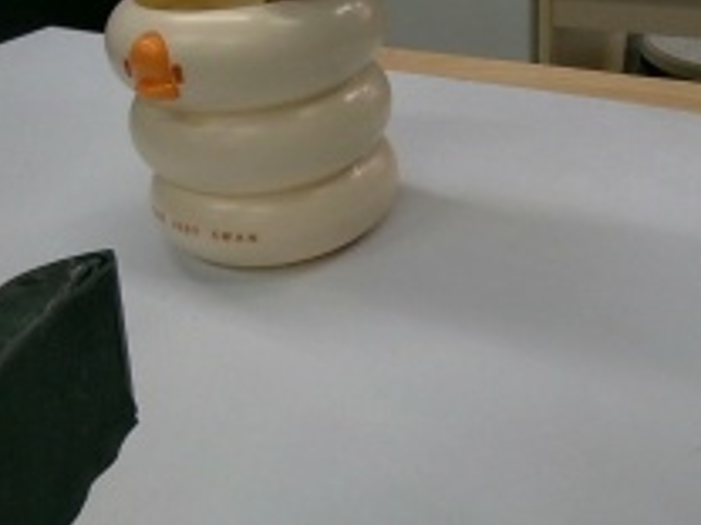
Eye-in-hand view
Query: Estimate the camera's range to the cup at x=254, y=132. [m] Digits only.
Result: 0.25
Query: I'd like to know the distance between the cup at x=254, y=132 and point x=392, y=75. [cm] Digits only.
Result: 22
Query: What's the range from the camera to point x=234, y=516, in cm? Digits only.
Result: 19
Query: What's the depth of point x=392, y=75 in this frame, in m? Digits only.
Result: 0.45
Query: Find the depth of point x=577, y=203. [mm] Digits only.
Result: 300
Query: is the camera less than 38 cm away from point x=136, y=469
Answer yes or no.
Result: yes
